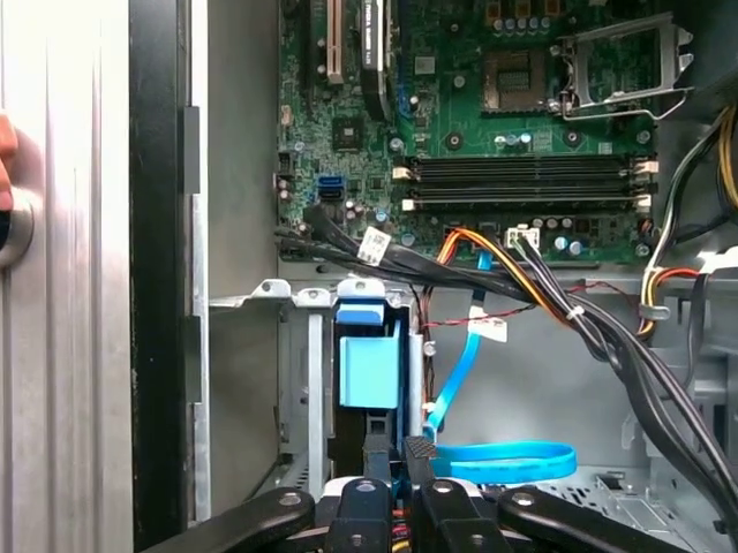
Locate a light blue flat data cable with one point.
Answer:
[507,462]

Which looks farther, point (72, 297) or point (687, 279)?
point (72, 297)

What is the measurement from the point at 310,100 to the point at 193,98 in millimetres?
160

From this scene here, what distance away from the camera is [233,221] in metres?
0.240

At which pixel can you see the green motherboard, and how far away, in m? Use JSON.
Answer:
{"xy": [519, 138], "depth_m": 0.295}

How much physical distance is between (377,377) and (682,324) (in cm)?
18.2

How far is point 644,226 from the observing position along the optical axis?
0.278 metres

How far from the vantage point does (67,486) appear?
1.187ft

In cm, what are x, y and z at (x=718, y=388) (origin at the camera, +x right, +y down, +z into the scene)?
(22.5, 6.8, 28.9)

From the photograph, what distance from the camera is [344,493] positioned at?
0.112m

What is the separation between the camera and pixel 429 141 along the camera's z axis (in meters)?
0.304

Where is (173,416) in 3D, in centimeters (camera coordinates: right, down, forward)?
(-6.9, 4.8, 16.2)

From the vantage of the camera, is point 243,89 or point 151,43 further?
point 243,89

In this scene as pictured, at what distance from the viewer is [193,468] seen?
6.59 inches

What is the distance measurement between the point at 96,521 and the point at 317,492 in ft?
0.953

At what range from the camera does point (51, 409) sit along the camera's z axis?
1.189 ft

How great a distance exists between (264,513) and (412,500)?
0.039m

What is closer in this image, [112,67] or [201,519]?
[201,519]

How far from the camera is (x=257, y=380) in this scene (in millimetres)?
286
